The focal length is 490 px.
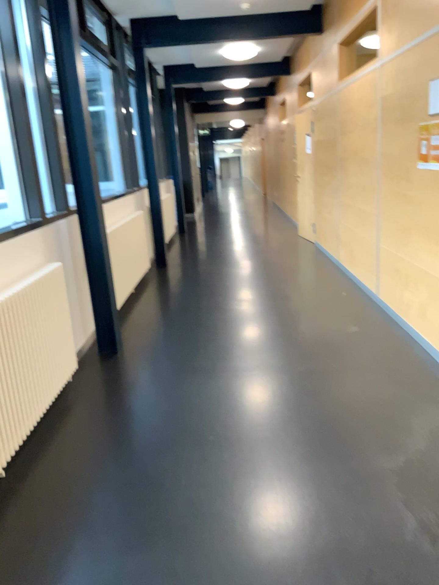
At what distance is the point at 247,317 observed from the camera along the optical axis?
4.35 meters

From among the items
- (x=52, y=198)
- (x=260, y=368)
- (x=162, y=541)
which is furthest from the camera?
(x=52, y=198)

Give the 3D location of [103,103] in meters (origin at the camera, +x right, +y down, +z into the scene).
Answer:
(-0.84, -1.33, 3.55)

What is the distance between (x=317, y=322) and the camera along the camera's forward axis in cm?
412

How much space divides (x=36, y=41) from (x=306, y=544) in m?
3.59

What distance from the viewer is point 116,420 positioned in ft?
9.24

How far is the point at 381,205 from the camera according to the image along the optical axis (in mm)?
3994

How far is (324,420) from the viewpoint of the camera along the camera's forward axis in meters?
2.65

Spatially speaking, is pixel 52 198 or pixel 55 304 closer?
pixel 55 304

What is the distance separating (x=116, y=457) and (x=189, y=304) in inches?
98.5

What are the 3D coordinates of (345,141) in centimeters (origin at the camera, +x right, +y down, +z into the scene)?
(129, -148, 500)

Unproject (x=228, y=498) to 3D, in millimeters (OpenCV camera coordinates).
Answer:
(44, 913, 2105)

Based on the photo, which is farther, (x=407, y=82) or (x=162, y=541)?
(x=407, y=82)

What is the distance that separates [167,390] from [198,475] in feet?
3.03

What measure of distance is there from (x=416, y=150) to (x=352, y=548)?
8.58ft

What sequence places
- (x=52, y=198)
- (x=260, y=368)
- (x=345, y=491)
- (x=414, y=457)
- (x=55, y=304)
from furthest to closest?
(x=52, y=198) > (x=260, y=368) > (x=55, y=304) > (x=414, y=457) > (x=345, y=491)

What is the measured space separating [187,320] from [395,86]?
2.58m

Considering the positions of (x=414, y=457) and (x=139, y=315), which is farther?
(x=139, y=315)

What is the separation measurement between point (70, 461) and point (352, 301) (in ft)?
9.83

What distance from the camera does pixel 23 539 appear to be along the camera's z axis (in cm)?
194

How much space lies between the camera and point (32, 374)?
8.52 feet

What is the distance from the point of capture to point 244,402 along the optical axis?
2922mm

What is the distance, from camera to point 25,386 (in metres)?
2.51
